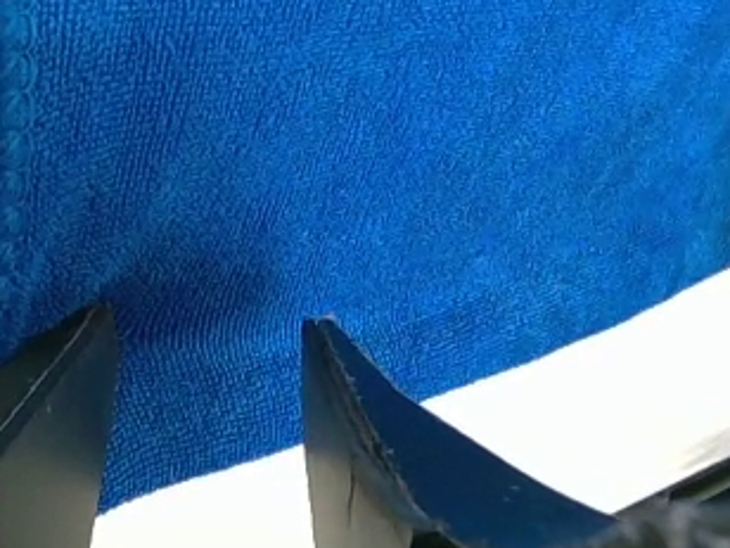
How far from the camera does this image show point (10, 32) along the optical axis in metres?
0.11

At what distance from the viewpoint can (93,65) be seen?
117 mm

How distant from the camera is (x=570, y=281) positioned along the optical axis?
0.24 metres

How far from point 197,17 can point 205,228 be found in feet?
0.12

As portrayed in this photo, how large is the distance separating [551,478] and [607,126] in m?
0.16

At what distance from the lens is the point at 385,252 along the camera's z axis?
18.0cm

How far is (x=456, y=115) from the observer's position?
0.567ft

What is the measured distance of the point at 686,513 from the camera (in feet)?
0.12

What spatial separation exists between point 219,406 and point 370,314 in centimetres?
3.7

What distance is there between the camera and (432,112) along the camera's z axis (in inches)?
6.61

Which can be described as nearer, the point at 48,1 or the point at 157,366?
the point at 48,1

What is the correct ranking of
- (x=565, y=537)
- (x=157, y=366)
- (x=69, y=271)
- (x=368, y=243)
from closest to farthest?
(x=565, y=537)
(x=69, y=271)
(x=157, y=366)
(x=368, y=243)

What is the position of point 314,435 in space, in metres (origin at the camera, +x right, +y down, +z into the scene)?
(-0.007, 0.021, 0.124)

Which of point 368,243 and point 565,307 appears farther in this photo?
point 565,307

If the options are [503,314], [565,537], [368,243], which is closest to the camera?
[565,537]

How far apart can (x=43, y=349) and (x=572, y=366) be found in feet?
0.67

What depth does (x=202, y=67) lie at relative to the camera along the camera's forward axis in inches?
5.11

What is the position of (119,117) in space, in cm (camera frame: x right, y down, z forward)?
(-3.4, -2.1, 12.4)

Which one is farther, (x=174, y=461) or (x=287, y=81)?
(x=174, y=461)

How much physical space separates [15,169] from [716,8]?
0.17m

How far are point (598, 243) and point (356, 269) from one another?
84 millimetres

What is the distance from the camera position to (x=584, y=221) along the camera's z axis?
228 mm

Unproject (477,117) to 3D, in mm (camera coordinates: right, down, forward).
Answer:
(21, -29, 178)
